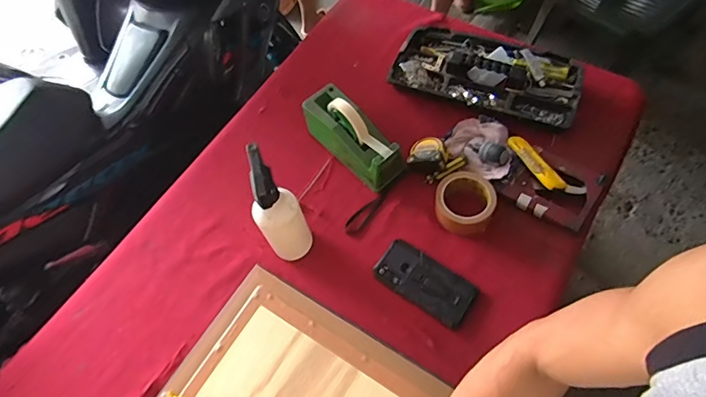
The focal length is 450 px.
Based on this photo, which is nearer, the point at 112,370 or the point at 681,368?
the point at 681,368

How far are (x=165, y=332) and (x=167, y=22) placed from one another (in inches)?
33.13

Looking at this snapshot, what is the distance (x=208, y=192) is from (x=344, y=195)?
0.272 meters

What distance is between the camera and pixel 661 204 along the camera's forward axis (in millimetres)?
1574

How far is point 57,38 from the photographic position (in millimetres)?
2057

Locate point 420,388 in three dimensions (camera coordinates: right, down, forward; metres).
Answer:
(0.098, 0.272, 0.665)

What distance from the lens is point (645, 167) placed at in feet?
5.361

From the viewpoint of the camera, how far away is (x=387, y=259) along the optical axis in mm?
757

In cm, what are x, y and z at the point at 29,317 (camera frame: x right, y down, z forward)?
(-76.0, 27.8, 110.7)

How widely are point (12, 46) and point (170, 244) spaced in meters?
2.059

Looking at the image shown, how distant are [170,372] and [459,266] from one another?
19.42 inches

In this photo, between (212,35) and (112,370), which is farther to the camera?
(212,35)

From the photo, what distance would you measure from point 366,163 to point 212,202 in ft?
1.032

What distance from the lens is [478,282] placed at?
2.432ft

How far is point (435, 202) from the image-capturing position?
0.784 meters

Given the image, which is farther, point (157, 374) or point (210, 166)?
point (210, 166)

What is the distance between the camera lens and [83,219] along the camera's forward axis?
3.487 ft

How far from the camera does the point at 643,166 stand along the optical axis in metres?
1.637

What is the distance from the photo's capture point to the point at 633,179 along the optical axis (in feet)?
5.333

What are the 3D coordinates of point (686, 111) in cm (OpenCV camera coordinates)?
(138.3, -36.0, 180.0)

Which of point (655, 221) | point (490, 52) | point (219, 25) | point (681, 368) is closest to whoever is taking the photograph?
point (681, 368)

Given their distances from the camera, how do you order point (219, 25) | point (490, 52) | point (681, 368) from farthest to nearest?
point (219, 25) → point (490, 52) → point (681, 368)

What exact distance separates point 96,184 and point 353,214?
635 mm
